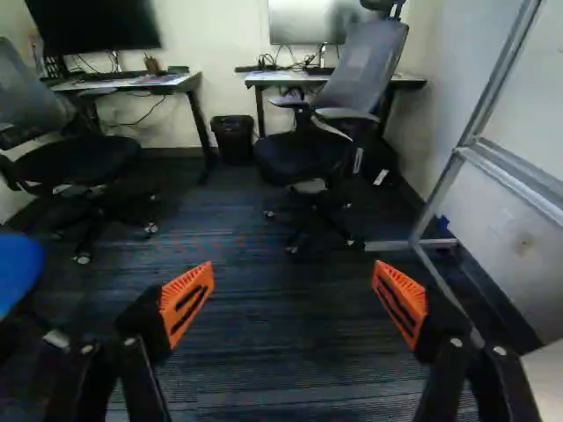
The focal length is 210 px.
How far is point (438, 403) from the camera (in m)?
0.078
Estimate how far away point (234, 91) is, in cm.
186.8
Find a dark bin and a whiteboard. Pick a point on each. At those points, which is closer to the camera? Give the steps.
Dark bin: at (231, 129), depth ≈ 186.0 cm
Whiteboard: at (524, 123), depth ≈ 81.5 cm
Comparison: 81.5 < 186.0
Closer to the camera: whiteboard
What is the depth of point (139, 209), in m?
1.528
